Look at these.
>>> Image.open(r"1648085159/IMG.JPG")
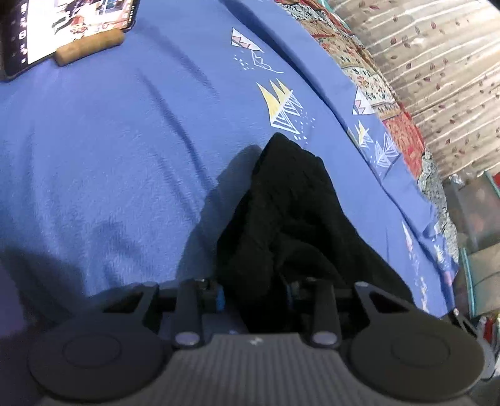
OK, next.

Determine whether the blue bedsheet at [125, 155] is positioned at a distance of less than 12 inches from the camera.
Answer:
yep
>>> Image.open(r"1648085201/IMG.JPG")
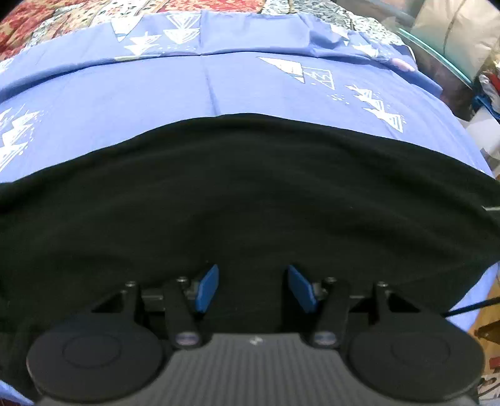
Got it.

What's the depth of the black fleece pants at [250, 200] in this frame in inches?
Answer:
6.9 inches
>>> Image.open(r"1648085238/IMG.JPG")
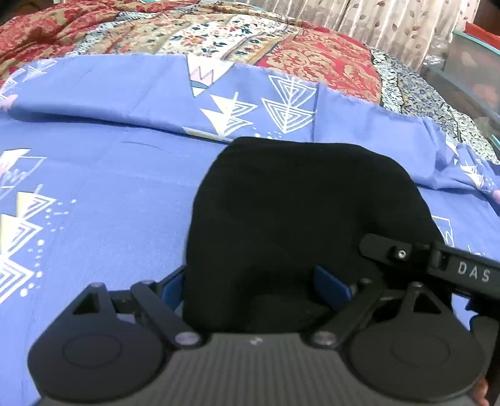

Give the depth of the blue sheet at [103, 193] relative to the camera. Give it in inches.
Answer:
5.9 inches
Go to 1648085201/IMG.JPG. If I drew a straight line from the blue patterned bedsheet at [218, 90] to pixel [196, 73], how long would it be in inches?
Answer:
2.8 inches
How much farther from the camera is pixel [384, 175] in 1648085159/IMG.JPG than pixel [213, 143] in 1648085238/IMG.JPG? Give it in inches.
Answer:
12.4 inches
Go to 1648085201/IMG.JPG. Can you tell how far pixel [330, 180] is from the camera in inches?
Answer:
7.5 inches
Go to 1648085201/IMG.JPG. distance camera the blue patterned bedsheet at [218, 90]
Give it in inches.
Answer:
11.2 inches
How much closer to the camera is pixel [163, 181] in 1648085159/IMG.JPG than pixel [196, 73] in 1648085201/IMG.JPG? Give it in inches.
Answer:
6.7 inches
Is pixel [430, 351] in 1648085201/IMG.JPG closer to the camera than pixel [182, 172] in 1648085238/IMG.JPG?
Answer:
yep
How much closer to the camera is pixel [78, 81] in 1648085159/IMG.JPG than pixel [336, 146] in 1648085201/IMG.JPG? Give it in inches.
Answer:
3.6 inches
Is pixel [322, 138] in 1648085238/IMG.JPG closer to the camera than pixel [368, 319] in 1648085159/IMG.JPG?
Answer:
nope
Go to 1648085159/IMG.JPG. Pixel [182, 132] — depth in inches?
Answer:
6.3 inches
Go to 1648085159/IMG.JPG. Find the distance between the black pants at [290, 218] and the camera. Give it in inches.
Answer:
6.8 inches
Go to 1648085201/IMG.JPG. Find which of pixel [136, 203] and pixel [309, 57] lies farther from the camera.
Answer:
pixel [309, 57]
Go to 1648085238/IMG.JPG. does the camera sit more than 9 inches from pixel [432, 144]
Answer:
yep
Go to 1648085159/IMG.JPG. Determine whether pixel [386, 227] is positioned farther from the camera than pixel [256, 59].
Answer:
yep
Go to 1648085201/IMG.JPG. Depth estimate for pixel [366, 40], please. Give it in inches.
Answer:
18.4 inches
